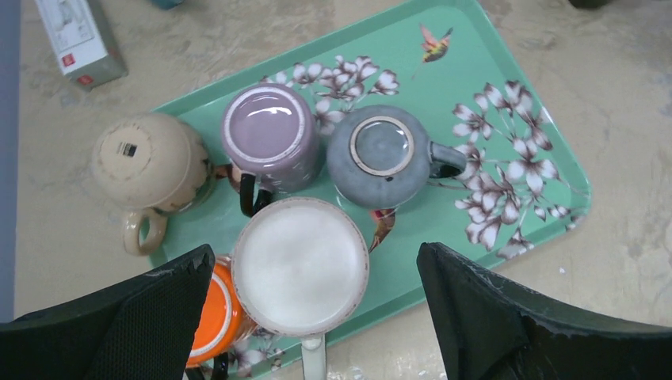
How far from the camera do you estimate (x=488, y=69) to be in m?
0.391

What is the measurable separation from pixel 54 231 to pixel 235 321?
267 millimetres

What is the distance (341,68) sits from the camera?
0.397 meters

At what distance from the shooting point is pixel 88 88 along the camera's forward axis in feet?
1.317

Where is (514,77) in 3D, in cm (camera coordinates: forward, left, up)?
(38.0, -19.5, 13.0)

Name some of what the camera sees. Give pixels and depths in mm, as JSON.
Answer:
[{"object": "big white mug", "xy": [301, 267], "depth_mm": 246}, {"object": "green tray", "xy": [547, 186], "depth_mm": 363}, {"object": "orange mug", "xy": [214, 313], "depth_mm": 263}, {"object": "purple mug", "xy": [271, 138], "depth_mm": 290}]

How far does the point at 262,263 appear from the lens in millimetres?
247

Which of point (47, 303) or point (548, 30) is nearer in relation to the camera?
point (47, 303)

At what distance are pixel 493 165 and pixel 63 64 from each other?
48.9 cm

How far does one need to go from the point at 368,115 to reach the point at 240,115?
11.1 centimetres

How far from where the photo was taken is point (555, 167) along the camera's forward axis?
1.203 ft

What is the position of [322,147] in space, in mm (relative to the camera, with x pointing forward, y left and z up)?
(371, 21, 50)

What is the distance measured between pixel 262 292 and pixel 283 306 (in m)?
0.018

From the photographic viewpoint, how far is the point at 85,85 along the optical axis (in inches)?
15.64

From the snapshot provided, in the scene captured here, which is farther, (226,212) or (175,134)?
(226,212)

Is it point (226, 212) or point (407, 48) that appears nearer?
point (226, 212)

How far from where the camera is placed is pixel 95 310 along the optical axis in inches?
3.08

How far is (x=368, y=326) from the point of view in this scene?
33.1 cm
